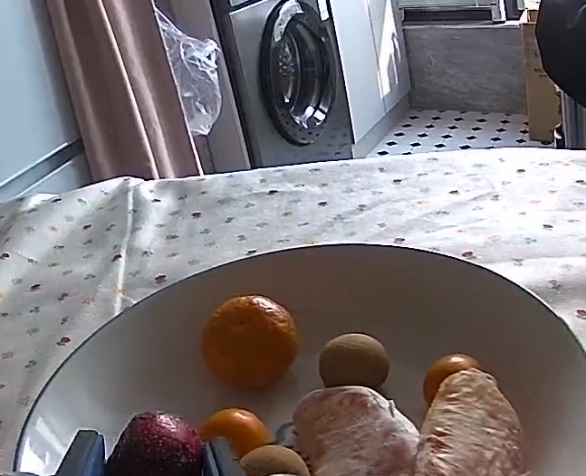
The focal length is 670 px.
**What's the range from the camera to the spot at pixel (165, 276) (meters)? Return JSON.**
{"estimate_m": 0.39}

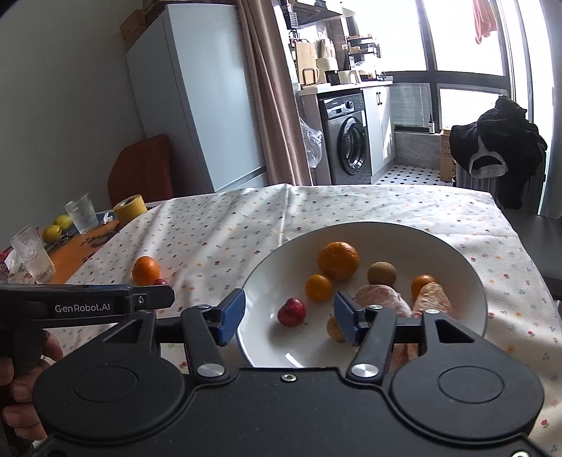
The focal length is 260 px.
**What's the range from the camera to the spot at pixel (432, 83) (meters)? Return JSON.**
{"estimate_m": 1.96}

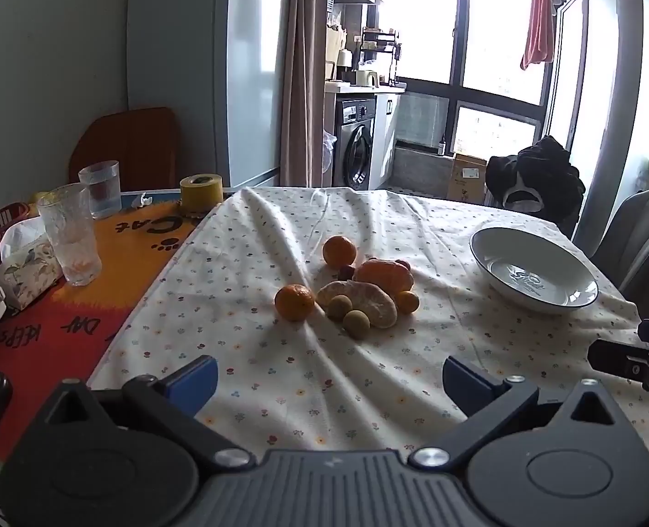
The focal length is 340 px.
**What's the range from the camera to the spot at pixel (321, 159) (meters)? Return JSON.**
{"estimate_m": 1.49}

